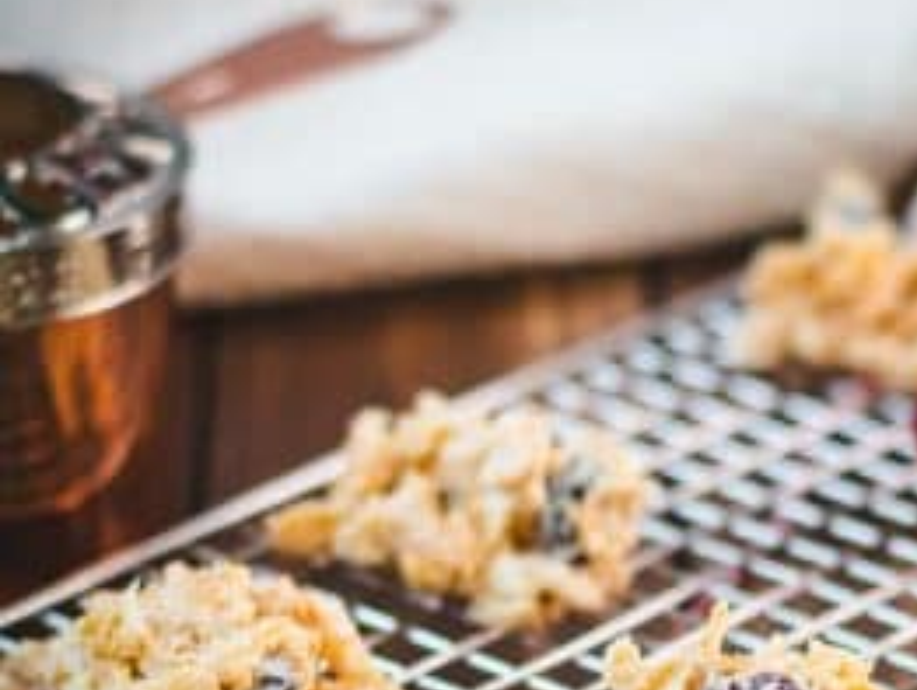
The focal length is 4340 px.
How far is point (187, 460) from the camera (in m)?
0.72
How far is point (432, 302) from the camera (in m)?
0.78
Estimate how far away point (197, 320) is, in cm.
77.0
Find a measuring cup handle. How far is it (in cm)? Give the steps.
Pixel: (302, 54)
Endpoints: (155, 96), (449, 5)
Size in pixels = √((449 - 155)² + (96 - 5)²) = 308 px
True size ≈ 5.3 cm
Depth = focal length × true size / size in pixels = 4340 × 5.3 / 308 = 74.7 cm
